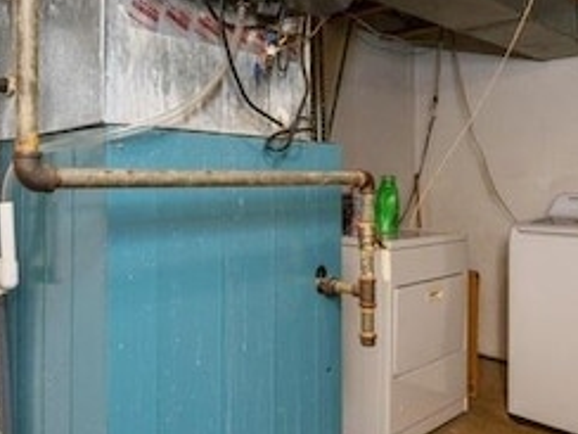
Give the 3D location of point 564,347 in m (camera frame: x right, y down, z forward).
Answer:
(1.32, 0.66, 2.95)

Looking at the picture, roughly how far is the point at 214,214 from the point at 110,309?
0.31 metres

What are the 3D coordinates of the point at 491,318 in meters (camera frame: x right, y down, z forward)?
(1.29, 0.70, 3.91)

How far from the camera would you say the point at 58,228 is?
1105 millimetres

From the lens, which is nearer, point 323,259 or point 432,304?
point 323,259

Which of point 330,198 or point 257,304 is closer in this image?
point 257,304

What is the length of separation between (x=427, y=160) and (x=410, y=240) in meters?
1.53

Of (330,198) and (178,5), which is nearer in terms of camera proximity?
(178,5)

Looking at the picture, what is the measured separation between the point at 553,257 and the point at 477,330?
2.79ft

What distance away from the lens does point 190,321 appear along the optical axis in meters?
1.12

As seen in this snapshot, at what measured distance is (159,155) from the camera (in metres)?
1.09

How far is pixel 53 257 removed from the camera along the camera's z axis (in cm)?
112

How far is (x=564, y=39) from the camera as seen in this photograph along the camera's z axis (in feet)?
10.7

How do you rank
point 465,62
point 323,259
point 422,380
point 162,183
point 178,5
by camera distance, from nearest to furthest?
point 162,183 < point 178,5 < point 323,259 < point 422,380 < point 465,62

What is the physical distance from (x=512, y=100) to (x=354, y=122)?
1.02 m

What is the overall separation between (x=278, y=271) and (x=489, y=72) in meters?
3.09

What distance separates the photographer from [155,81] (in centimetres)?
113

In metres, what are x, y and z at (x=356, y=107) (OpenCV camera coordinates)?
(0.39, -0.67, 3.76)

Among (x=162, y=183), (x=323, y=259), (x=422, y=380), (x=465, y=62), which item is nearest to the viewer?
(x=162, y=183)

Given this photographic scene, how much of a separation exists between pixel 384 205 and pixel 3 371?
2090mm

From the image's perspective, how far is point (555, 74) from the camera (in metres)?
3.74

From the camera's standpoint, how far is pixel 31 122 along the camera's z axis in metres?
0.98

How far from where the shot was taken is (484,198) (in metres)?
3.99
